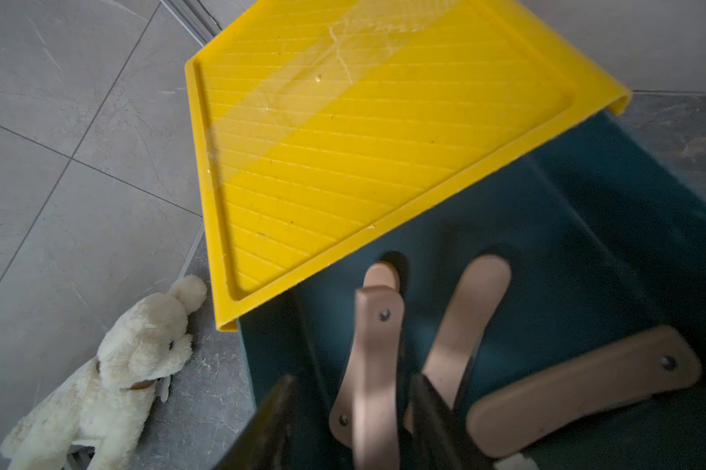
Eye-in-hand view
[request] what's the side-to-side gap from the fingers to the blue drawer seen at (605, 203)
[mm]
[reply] 110 mm right
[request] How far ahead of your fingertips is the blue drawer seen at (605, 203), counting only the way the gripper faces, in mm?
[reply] 49 mm
